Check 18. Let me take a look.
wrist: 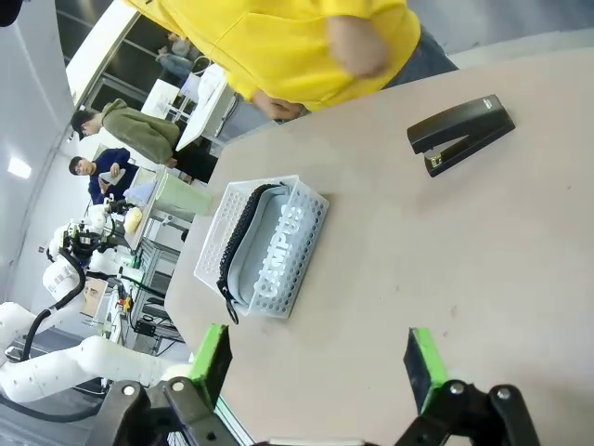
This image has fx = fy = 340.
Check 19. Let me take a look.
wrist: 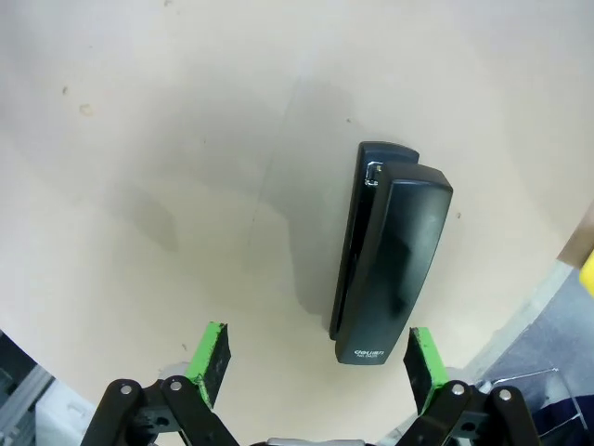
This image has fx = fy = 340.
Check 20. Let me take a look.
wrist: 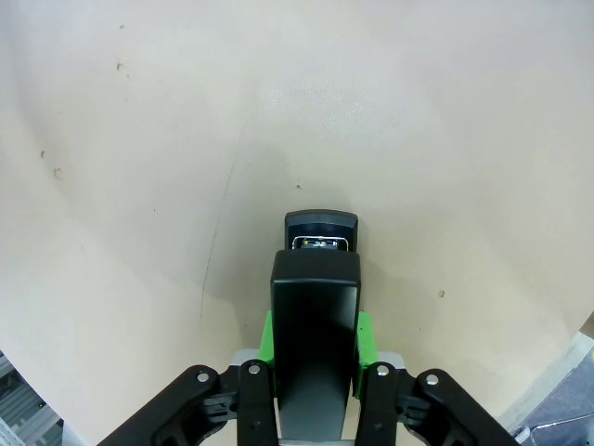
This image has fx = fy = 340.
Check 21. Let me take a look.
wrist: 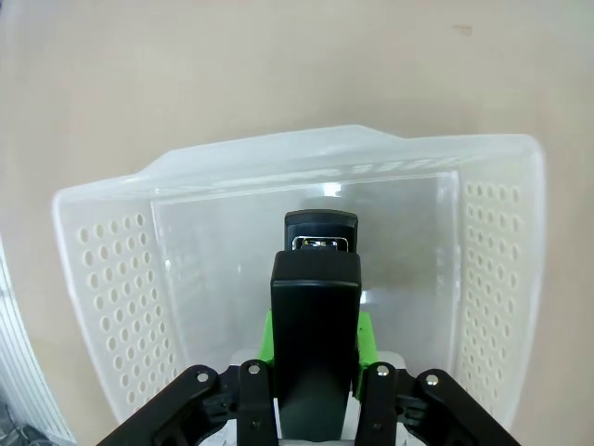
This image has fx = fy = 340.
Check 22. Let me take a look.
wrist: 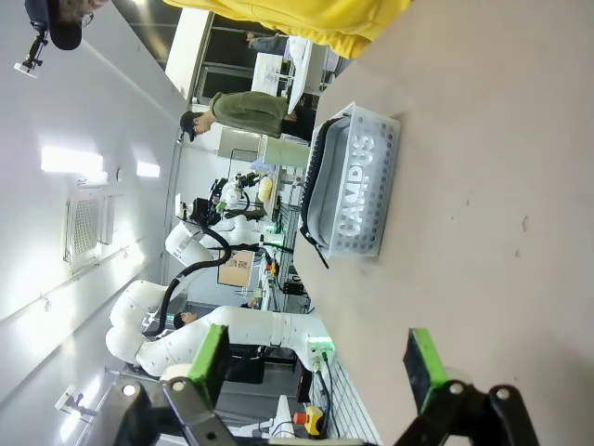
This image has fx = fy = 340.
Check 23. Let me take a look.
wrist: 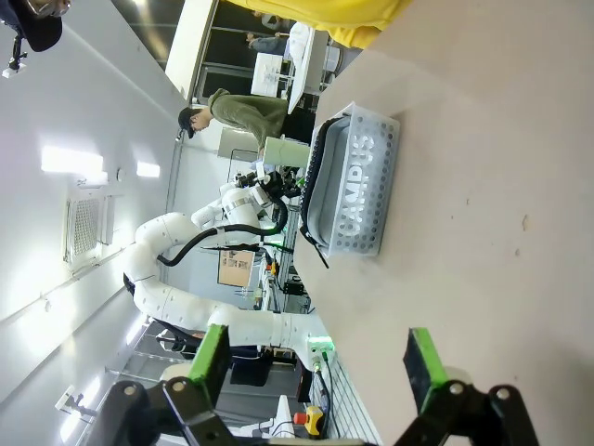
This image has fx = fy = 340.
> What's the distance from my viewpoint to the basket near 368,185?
0.448 m
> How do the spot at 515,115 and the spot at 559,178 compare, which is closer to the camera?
The spot at 559,178
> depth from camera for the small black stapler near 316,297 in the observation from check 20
0.102 m
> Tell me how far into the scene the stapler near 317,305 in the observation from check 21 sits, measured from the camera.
0.104 m
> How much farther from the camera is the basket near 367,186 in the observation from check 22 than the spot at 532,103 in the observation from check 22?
0.250 m
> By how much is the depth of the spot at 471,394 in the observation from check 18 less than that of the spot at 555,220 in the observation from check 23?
0.091 m
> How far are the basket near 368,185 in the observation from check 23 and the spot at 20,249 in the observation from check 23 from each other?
3.319 m
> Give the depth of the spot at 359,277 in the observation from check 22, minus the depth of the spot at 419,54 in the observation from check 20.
0.428 m
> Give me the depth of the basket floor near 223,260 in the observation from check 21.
0.196 m
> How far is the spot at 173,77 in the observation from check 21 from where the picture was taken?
0.195 m
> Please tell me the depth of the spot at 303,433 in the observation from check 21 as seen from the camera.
0.119 m
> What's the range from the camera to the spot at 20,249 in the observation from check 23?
2.441 m
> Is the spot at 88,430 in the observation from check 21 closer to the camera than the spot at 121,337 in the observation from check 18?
Yep
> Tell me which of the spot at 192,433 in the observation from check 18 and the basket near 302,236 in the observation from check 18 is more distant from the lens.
The basket near 302,236 in the observation from check 18
